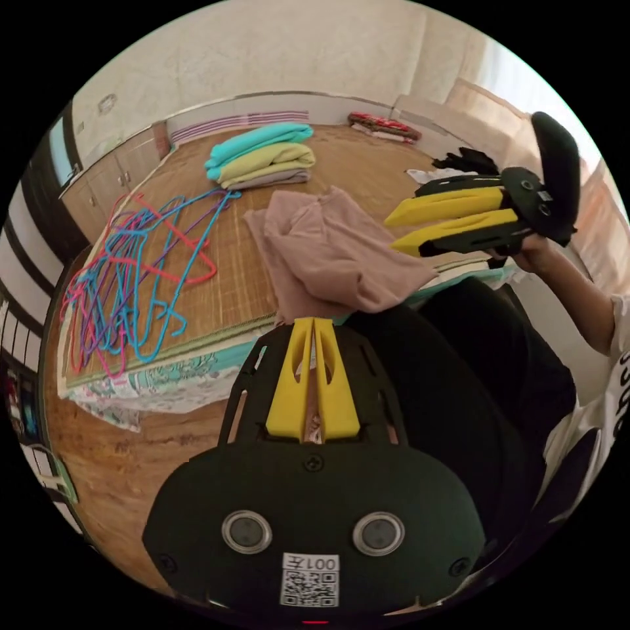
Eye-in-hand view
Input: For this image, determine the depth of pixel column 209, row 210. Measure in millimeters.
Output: 302 millimeters
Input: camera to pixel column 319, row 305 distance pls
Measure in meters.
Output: 0.23 meters
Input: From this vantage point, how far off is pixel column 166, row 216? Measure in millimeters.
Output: 249 millimeters
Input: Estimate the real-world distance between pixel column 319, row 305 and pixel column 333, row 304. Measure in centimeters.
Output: 2 centimeters
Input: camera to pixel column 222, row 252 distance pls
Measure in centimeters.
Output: 26 centimeters
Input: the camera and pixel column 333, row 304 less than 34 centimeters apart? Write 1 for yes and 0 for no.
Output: 1
